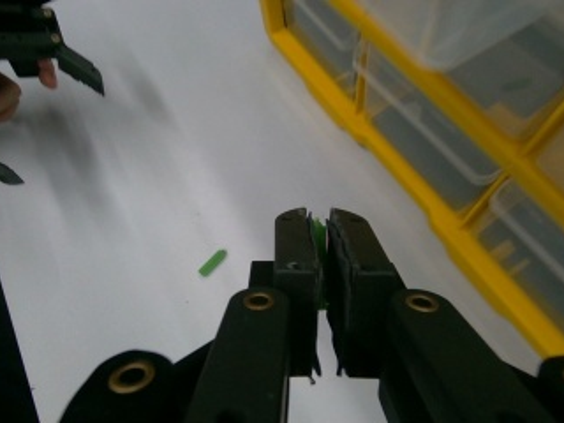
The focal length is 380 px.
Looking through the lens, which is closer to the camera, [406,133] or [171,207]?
[406,133]

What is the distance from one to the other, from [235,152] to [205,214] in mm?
63

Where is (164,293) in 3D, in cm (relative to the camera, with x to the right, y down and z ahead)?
(-9.3, 6.5, 30.2)

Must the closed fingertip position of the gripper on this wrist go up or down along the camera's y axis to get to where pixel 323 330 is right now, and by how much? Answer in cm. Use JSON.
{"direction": "down", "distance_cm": 7.9}

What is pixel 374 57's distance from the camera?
0.789ft

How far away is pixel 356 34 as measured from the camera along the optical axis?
24.7 centimetres

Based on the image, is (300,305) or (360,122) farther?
(360,122)

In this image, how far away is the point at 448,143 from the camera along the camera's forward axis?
21.2 cm

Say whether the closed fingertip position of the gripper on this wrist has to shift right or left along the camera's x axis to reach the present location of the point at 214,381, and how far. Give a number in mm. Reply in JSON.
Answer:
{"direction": "left", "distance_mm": 17}

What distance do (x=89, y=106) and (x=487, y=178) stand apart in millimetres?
371

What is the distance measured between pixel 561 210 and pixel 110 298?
0.30 meters

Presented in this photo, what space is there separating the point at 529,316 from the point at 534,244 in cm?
7.6

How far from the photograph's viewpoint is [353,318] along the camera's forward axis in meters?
0.07

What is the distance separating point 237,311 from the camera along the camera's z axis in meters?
0.07

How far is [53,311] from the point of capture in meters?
0.31

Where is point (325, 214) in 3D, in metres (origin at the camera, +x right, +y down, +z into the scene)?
(0.035, 0.002, 0.310)

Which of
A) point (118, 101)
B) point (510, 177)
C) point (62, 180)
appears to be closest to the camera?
point (510, 177)

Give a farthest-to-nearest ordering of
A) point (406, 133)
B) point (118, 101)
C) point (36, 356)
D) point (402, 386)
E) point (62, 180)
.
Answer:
point (118, 101) → point (62, 180) → point (36, 356) → point (406, 133) → point (402, 386)

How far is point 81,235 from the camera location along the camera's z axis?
333mm

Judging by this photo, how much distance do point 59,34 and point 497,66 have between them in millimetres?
305

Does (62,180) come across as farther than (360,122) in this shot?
Yes

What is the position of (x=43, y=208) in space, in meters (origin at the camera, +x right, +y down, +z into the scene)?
(-0.219, -0.002, 0.349)

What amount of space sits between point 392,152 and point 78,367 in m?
0.29

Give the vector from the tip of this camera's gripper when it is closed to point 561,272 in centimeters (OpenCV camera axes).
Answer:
(12.8, 2.3, 7.4)

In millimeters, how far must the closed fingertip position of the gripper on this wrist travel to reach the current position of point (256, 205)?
212

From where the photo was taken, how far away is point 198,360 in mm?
64

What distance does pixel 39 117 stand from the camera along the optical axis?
1.290 ft
